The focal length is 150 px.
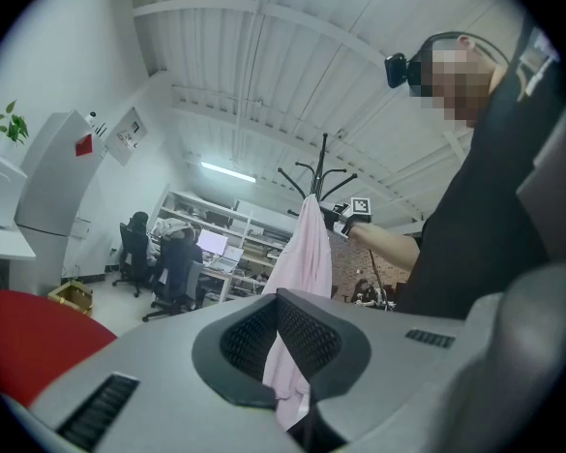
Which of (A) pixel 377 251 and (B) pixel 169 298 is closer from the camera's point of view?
(A) pixel 377 251

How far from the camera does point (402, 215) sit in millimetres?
2989

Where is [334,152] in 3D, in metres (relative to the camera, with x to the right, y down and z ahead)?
(0.800, -1.138, 2.040)

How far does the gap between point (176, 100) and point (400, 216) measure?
5.055 metres

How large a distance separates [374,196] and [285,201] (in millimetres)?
2161

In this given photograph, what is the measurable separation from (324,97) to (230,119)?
1284 mm

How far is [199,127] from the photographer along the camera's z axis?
199.2 cm

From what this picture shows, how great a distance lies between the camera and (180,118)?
179.2 centimetres

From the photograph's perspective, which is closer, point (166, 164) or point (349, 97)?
point (349, 97)

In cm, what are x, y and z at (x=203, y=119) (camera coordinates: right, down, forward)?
(-115.5, -157.7, 166.7)

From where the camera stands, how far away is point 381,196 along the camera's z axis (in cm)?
262.8

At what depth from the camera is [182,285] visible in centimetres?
126.0

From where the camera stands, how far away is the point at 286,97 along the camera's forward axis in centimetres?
136.5

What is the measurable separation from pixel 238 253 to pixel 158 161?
2.150 metres

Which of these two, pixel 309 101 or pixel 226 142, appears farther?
pixel 226 142

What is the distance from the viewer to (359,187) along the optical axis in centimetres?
256.9

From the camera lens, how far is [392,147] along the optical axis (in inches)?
63.17

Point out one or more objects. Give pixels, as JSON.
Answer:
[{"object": "garment", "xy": [299, 256]}]
